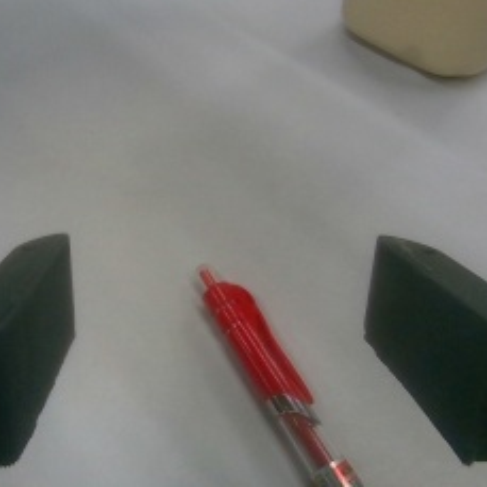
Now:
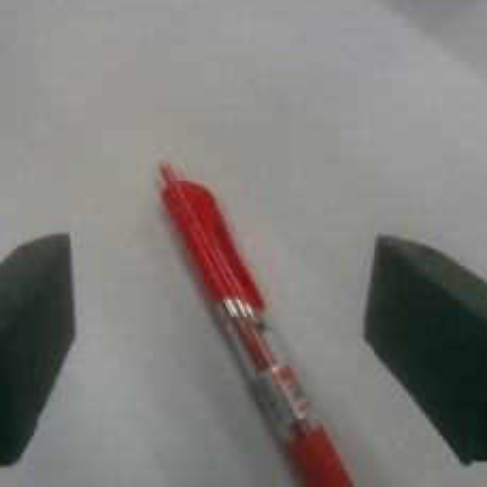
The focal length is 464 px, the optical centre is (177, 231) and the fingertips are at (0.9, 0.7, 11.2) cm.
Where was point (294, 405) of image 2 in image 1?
out of view
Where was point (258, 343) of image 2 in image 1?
[312, 438]
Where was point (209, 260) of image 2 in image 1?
[255, 358]
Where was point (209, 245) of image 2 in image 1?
[253, 343]
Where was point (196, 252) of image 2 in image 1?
[242, 350]
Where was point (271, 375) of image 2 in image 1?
[330, 471]
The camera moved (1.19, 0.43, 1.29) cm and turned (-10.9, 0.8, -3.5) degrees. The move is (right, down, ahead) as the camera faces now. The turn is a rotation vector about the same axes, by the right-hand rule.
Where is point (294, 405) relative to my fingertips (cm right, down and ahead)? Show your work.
In image 1: out of view, so can't triangulate
Depth by eye ≈ 12.6 cm
Right of the camera = (x - centre x) × depth / focal length = (294 - 177) × 12.6 / 464 = 3.2 cm
Down from the camera = (y - centre y) × depth / focal length = (405 - 231) × 12.6 / 464 = 4.7 cm
From the fingertips = (right, down, depth) - fingertips = (3.2, 4.7, 12.6) - (0.9, 0.7, 11.2) = (2.3, 4.0, 1.4) cm
If I closed now, would that point be between the fingertips? no
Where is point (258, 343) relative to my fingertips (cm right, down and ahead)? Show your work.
In image 1: (312, 438)
Lens distortion: small
With the camera's turn undone = (312, 438) rotated by (10.9, -0.8, 3.5) degrees = (287, 346)
Parallax in x = 287 - 258 = 29 px
Pixels from centre = 287 - 177 = 110 px
Depth = (focal length × move right - pixels from centre × move ahead) / parallax = (464 × 1.19 - 110 × 1.29) / 29 = (552.16 - 141.9) / 29 = 410.26 / 29 = 14.1 cm
Right of the camera = (x - centre x) × depth / focal length = (258 - 177) × 14.1 / 464 = 2.5 cm
Down from the camera = (y - centre y) × depth / focal length = (343 - 231) × 14.1 / 464 = 3.4 cm
From the fingertips = (right, down, depth) - fingertips = (2.5, 3.4, 14.1) - (0.9, 0.7, 11.2) = (1.6, 2.7, 2.9) cm
If I closed now, would that point be between the fingertips? no
